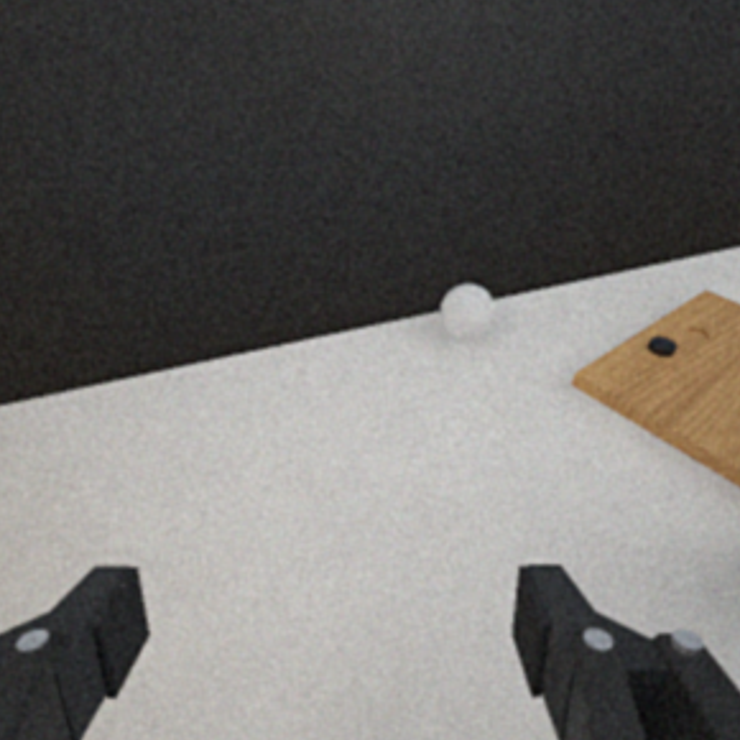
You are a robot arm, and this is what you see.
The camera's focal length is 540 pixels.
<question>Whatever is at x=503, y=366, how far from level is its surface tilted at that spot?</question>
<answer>0°.</answer>
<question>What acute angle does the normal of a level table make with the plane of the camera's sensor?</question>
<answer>38°.</answer>
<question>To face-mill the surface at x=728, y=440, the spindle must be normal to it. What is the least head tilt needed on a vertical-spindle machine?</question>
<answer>0°.</answer>
